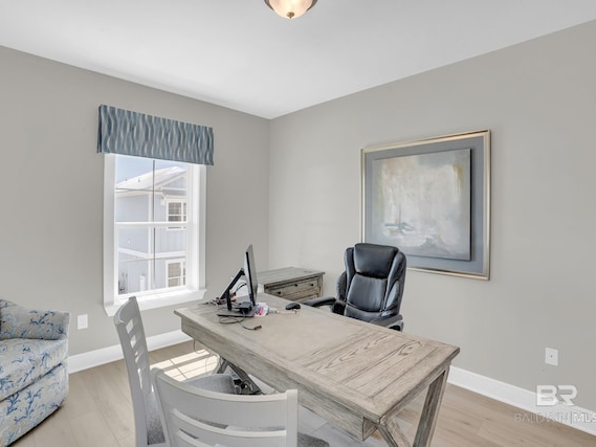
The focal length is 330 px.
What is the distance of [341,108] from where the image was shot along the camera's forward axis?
3.47 m

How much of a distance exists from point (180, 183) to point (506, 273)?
3.19 metres

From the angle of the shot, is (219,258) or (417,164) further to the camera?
(219,258)

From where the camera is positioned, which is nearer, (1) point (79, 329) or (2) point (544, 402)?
(2) point (544, 402)

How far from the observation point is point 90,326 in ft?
9.55

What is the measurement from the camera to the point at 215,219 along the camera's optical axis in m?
3.75

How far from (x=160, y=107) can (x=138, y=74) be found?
0.39 metres

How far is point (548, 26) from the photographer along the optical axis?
2.16 meters

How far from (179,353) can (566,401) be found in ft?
10.3

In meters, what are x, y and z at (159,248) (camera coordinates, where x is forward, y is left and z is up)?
(3.47, 1.47, -0.27)

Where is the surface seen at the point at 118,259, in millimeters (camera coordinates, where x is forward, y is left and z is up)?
(3169, 1745, -346)

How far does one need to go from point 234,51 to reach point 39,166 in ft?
6.01

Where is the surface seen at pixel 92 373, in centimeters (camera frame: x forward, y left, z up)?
(279, 176, -128)

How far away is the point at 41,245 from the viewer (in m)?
2.66

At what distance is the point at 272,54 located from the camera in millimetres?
2570

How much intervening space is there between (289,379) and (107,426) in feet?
5.29

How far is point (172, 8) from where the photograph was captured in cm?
199

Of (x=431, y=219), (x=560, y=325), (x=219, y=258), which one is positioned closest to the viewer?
(x=560, y=325)

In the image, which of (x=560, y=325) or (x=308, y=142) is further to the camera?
(x=308, y=142)

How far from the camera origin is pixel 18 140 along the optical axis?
8.35ft

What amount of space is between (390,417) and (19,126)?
3.21 meters

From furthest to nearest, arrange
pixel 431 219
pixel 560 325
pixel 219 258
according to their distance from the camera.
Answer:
pixel 219 258
pixel 431 219
pixel 560 325

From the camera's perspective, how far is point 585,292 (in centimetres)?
214
